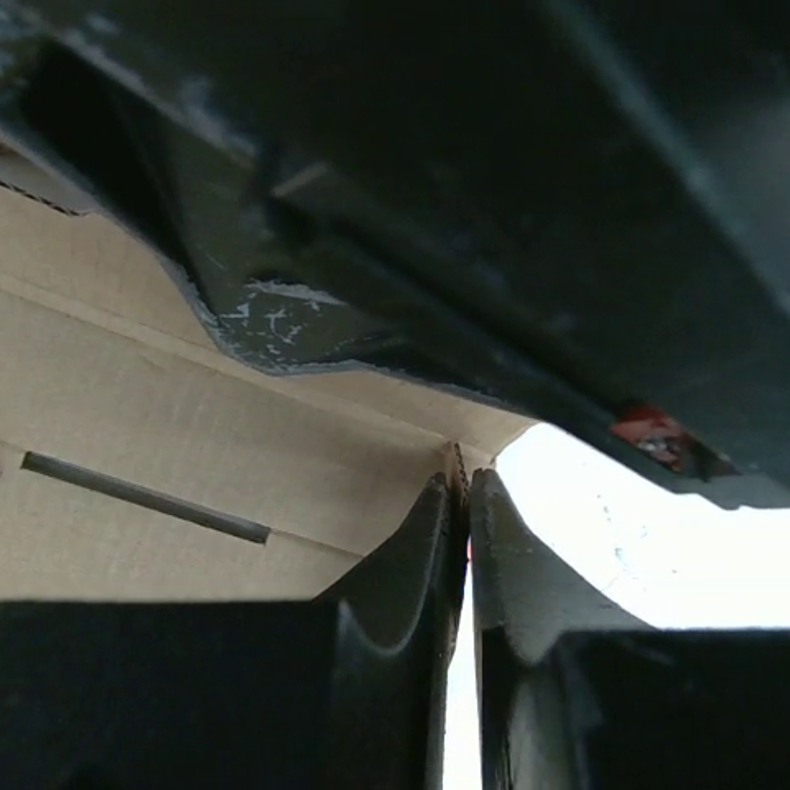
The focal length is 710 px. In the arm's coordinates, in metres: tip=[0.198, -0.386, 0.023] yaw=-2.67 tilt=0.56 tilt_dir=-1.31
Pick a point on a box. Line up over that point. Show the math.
Box: at (5, 361)
Going straight down, the gripper lands at: (460, 468)
Error right in the image ≈ -0.088 m
Error up in the image ≈ 0.029 m
Image right, in the arm's axes = (cos(yaw), sin(yaw)) = (cos(-2.67), sin(-2.67)) = (-0.891, -0.454)
Image up, in the arm's axes = (-sin(yaw), cos(yaw)) = (0.454, -0.891)
Move = error right · image right + error up · image up = -0.088 · (-0.891, -0.454) + 0.029 · (0.454, -0.891) = (0.092, 0.014) m
Goal = tip + move = (0.198, -0.386) + (0.092, 0.014) = (0.290, -0.372) m
Distance to move = √(0.092² + 0.014²) = 0.093 m
Already lined up (within 0.02 m)? 0.093 ≥ 0.02, so no
